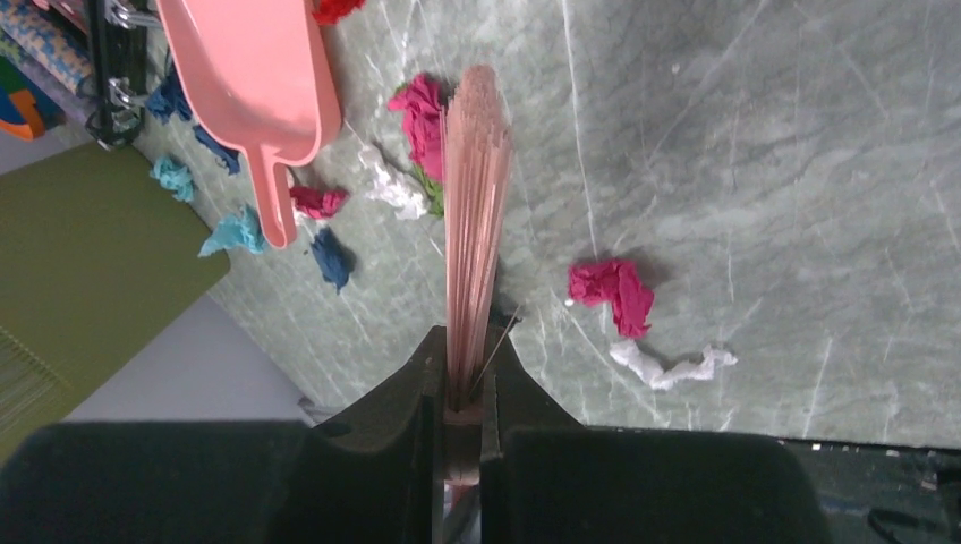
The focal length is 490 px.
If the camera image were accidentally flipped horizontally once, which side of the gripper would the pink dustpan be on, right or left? right
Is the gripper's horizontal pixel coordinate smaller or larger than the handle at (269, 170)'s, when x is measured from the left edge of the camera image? larger
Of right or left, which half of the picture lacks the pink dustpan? right
